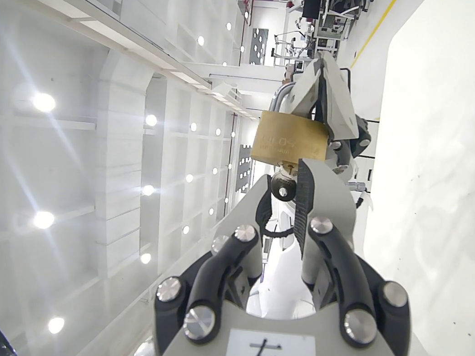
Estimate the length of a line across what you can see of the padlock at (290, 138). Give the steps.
Real span ≈ 4.3 cm
Edges: (285, 164), (296, 115)
Span in pixels = √((296 - 285)² + (164 - 115)²) = 50 px
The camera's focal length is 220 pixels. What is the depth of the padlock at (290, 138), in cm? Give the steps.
Depth = focal length · real span / span in pixels = 220 · 4.3 / 50 = 18.9 cm
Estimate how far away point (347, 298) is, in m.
0.07
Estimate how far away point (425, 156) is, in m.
0.38
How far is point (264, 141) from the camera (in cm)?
18.0
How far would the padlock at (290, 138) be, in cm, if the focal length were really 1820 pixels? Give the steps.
Depth = focal length · real span / span in pixels = 1820 · 4.3 / 50 = 156.5 cm
